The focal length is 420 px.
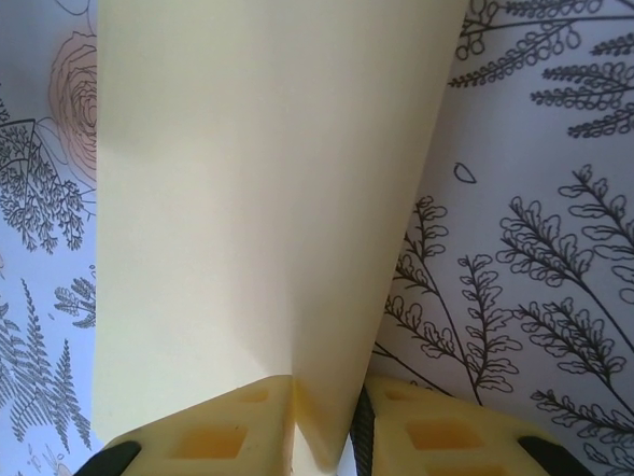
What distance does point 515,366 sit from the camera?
0.243 ft

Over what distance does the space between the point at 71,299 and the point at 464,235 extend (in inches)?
5.15

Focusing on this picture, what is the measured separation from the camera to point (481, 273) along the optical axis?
0.237 feet

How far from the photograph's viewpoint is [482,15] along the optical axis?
6.1 cm

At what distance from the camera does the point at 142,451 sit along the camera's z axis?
0.200 ft

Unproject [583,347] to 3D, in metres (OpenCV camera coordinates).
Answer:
(0.044, 0.018, 0.068)

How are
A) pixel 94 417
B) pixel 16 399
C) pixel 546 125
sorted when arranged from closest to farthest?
pixel 546 125 → pixel 94 417 → pixel 16 399

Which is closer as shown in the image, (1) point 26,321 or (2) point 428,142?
(2) point 428,142

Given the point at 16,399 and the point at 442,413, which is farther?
the point at 16,399

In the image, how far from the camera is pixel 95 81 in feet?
0.349

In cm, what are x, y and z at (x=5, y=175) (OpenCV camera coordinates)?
(-10.4, -2.1, 14.0)

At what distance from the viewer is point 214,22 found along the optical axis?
0.269 ft

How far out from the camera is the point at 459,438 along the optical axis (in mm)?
70

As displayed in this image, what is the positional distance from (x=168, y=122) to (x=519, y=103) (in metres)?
0.073

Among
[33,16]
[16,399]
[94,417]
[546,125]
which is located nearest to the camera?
[546,125]

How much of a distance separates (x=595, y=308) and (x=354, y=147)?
47 mm

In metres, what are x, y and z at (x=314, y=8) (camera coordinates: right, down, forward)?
(0.000, -0.039, 0.071)

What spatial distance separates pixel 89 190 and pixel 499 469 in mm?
119

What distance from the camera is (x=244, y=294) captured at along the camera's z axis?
9.8cm

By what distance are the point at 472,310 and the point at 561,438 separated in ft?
0.090

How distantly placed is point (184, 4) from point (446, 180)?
63 mm

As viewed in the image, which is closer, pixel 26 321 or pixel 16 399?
pixel 26 321

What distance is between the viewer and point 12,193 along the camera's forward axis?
142 millimetres
